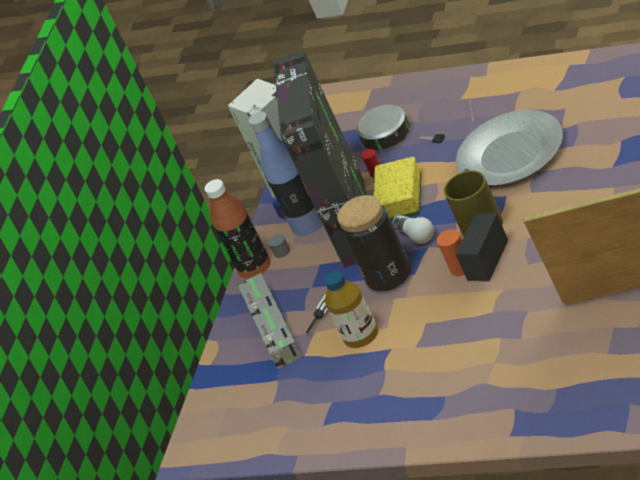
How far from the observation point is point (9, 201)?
4.552 meters

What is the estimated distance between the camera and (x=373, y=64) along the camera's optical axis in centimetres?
610.9

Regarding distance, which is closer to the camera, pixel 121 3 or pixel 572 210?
pixel 572 210

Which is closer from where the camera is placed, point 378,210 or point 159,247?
point 378,210

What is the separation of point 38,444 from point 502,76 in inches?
38.81

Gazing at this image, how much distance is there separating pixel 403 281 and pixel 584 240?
1.266 feet

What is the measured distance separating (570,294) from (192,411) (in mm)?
619

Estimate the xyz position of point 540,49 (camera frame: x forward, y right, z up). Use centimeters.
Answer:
(593.2, 46.3, 40.0)

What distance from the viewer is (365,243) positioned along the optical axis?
4354 millimetres

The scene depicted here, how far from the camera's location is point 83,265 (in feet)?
15.595

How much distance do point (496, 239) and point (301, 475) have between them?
1.628 ft

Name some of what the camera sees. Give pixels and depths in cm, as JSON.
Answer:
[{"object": "can", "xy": [383, 127], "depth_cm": 468.5}]

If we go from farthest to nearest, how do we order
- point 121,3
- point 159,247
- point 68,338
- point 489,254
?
point 121,3
point 159,247
point 68,338
point 489,254

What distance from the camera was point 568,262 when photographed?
4.170 metres

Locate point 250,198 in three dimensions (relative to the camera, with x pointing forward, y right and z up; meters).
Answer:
(5.908, -0.145, 0.087)

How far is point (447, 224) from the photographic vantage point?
449.2 centimetres

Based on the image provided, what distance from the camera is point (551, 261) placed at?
4.168 m

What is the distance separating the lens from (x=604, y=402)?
159.90 inches
